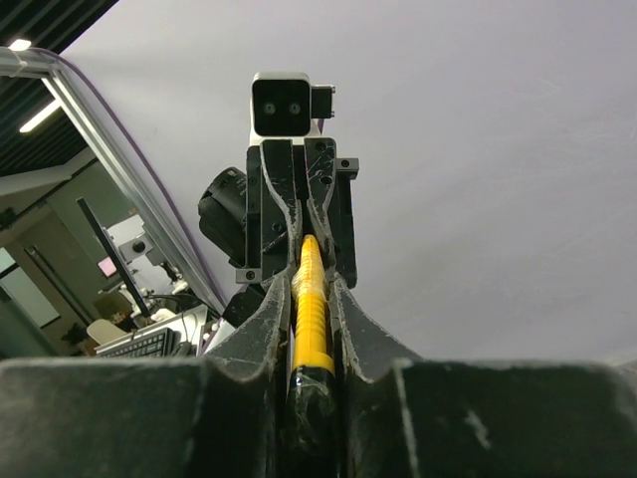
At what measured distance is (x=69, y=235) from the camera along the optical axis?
528.3cm

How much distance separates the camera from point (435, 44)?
593 millimetres

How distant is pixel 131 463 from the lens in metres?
0.029

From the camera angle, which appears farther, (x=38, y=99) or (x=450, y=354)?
(x=38, y=99)

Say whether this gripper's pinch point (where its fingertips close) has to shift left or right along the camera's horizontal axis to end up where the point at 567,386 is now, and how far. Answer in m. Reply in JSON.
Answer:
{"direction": "right", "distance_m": 0.024}

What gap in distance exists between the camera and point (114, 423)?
0.031 metres

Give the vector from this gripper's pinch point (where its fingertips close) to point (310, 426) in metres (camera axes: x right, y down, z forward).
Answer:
(0.001, 0.020, -0.071)

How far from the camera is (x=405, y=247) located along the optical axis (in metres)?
0.701

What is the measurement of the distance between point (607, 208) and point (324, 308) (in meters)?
0.691

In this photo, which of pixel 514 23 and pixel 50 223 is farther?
pixel 50 223

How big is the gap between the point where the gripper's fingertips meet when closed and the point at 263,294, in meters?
0.203

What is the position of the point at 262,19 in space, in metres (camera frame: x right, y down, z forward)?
(-0.088, -0.356, 0.625)

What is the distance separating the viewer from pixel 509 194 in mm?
642

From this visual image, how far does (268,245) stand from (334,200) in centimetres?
5.0

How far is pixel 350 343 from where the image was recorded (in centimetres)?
8.6

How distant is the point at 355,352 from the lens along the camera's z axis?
8.0 centimetres

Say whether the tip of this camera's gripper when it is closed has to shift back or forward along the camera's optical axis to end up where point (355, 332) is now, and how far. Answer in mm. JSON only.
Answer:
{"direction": "back", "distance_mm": 56}

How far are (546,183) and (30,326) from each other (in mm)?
6325

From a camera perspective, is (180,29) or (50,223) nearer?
(180,29)

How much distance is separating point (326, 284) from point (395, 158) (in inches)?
21.85

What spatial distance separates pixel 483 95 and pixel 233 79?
1.342 feet

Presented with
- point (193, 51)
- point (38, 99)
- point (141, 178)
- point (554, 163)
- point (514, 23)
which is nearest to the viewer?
point (514, 23)

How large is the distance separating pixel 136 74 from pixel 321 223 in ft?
2.159

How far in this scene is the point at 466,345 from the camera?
742mm

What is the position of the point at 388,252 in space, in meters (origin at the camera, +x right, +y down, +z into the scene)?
(0.131, 0.023, 0.710)

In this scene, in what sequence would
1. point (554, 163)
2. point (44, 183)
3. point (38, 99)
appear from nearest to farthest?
point (554, 163) < point (38, 99) < point (44, 183)

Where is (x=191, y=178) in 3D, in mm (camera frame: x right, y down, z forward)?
(-236, -114, 731)
